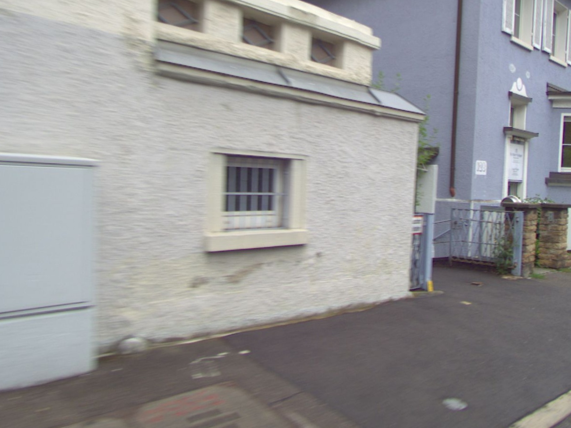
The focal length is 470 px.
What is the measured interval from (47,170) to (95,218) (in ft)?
1.41

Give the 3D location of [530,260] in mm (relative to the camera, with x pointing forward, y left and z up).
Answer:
(8481, -4453, -802)

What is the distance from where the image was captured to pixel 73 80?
340cm

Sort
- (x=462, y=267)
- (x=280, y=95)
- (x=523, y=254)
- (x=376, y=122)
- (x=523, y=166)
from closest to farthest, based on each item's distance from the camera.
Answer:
1. (x=280, y=95)
2. (x=376, y=122)
3. (x=523, y=254)
4. (x=462, y=267)
5. (x=523, y=166)

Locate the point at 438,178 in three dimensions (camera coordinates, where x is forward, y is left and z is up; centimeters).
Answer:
(1150, -378, 83)

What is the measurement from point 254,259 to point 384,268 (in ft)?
6.44

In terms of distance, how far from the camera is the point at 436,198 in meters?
11.5

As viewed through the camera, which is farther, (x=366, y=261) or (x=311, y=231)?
(x=366, y=261)

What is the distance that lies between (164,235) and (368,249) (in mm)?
2582

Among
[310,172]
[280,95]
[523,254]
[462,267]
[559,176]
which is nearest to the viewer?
[280,95]

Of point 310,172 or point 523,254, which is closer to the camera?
point 310,172

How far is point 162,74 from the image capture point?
150 inches

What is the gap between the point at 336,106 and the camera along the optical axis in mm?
5054

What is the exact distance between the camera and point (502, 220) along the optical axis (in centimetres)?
919

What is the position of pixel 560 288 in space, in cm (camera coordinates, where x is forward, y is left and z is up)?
(758, -446, -117)

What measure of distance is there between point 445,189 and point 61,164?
9919 millimetres

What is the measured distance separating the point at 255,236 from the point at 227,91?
1.30m

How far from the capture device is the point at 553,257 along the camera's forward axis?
9.54 m

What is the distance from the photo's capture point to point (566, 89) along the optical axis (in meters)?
13.0

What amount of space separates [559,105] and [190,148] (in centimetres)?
1302

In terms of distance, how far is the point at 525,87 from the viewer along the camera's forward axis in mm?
12131

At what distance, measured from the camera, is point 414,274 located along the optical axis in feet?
21.2
